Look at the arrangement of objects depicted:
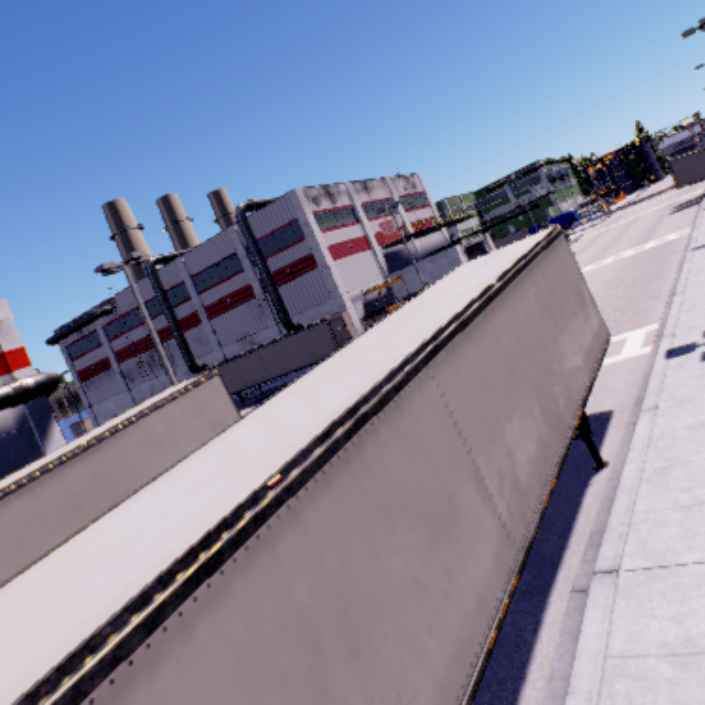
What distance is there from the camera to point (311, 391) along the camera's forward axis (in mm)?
7648

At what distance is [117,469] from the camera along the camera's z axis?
669 inches

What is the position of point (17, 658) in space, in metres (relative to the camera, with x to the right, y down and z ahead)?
(-1.87, 1.69, 3.94)

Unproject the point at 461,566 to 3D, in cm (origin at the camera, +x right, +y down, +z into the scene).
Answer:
(113, 210, 635)

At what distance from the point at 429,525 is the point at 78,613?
3141 mm

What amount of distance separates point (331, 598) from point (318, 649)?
0.35 m

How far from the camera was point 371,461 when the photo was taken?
5.73 m

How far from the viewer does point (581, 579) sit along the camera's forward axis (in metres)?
8.08

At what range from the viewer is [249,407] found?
4907 cm

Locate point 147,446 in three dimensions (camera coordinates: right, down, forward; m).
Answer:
(-5.53, 2.41, 17.76)

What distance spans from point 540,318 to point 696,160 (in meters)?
49.7

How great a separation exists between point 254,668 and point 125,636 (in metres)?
0.97

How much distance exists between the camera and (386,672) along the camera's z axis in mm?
5186

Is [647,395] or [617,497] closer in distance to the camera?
[617,497]

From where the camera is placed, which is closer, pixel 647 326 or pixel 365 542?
pixel 365 542

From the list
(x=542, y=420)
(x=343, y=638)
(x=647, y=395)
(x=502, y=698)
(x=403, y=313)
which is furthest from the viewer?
(x=647, y=395)

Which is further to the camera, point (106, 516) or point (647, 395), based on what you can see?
point (647, 395)

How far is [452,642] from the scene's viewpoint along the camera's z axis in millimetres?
5916

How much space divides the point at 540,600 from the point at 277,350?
40019 millimetres

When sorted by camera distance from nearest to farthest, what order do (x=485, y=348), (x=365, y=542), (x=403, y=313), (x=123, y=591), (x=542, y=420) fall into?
(x=123, y=591)
(x=365, y=542)
(x=485, y=348)
(x=542, y=420)
(x=403, y=313)

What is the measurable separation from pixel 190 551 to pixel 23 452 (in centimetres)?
2905

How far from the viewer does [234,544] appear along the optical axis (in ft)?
14.4

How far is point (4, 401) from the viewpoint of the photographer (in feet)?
92.2
